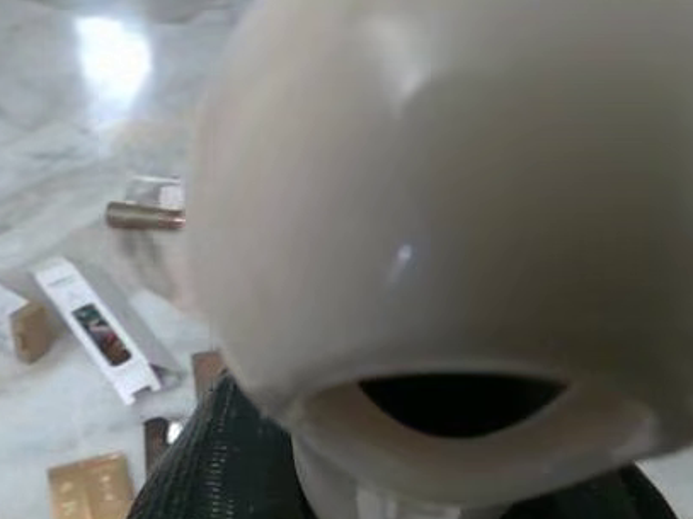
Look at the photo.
**Of point column 230, row 509 and point column 84, row 274, which lies nearer to the camera?**
Point column 230, row 509, I think.

**How far from the camera would you say point column 482, row 313 is (cm)?**
It's about 5.6 cm away.

**I'd like the distance from the camera to point column 314, row 113. In cm, please.**
Depth: 5.8 cm.

**At what distance from the camera does point column 208, row 404 appear (cm)?**
It's 7.1 cm away.

**How far is point column 223, row 448 from where the picture was taken (cm)?**
I'd say 6.4 cm.

**What depth does the camera see point column 634, row 50 at (cm)?**
Point column 634, row 50 sits about 5.5 cm away.

